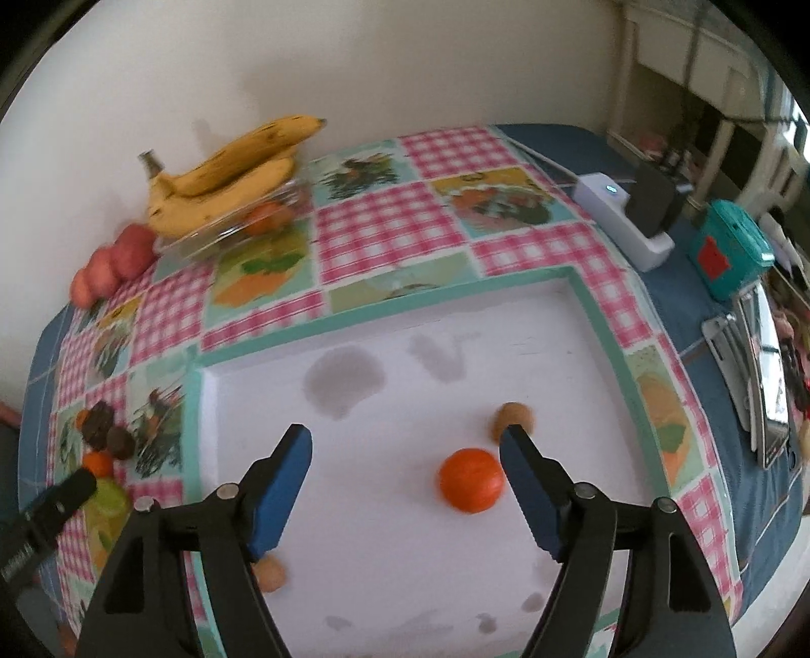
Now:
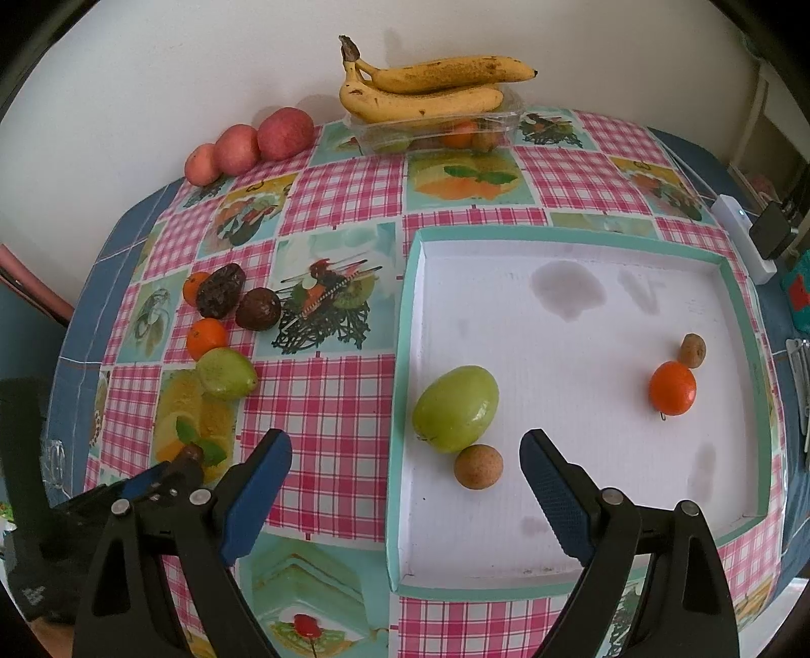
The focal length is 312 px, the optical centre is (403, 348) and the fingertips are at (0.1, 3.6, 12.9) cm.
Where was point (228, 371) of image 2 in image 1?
[107, 498]
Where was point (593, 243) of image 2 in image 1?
[363, 321]
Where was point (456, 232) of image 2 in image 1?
[227, 350]
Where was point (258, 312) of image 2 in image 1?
[117, 446]
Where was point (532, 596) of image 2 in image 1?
out of view
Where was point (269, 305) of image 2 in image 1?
[124, 439]
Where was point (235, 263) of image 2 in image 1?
[104, 398]
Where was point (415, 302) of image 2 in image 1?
[203, 430]
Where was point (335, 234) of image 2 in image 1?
[161, 362]
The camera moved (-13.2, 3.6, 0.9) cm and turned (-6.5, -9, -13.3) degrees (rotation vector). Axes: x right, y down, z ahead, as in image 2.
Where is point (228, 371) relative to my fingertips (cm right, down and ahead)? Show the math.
Match in image 1: (107, 498)
Lens distortion: too large to triangulate
Depth by eye ≈ 19.4 cm
Right of the camera ≈ -12.4 cm
Down from the camera ≈ 1.7 cm
Offset = (right, down, depth) - fingertips = (-12.4, 1.7, 19.4) - (0.1, 3.6, 12.9) = (-12.5, -1.9, 6.5) cm
Between the fingers? no
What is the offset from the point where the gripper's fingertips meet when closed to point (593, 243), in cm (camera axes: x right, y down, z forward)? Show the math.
Match in image 1: (363, 321)
Lens distortion: too large to triangulate
Depth by eye ≈ 19.5 cm
Right of the camera ≈ 14.4 cm
Down from the camera ≈ -7.9 cm
Offset = (right, down, depth) - fingertips = (14.4, -7.9, 19.5) - (0.1, 3.6, 12.9) = (14.3, -11.5, 6.6) cm
Between the fingers? no
